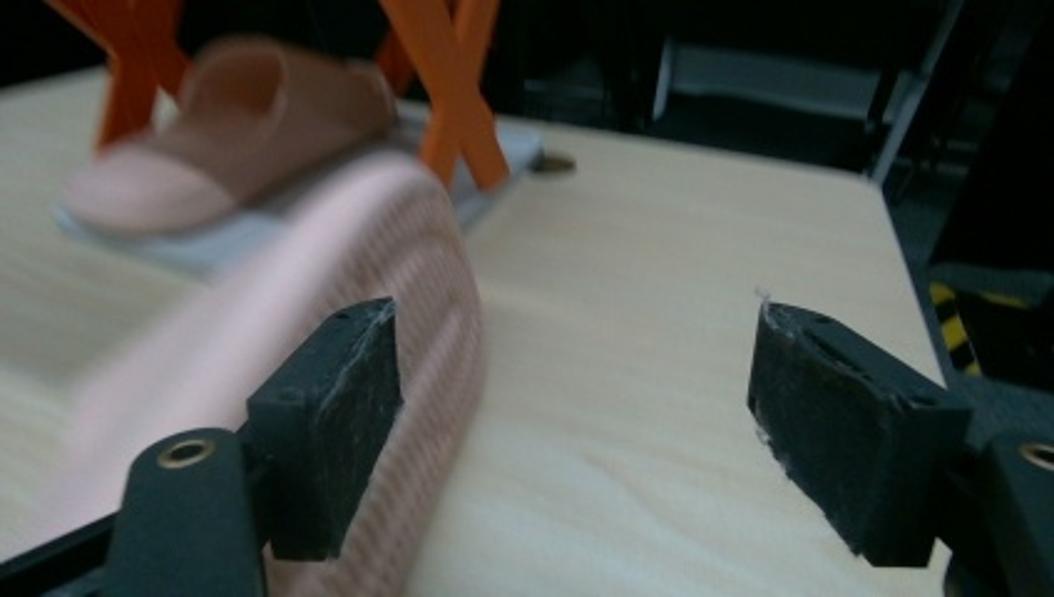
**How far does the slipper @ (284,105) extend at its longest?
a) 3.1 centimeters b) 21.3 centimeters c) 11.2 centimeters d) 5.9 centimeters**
b

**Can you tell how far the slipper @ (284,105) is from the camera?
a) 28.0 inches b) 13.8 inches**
b

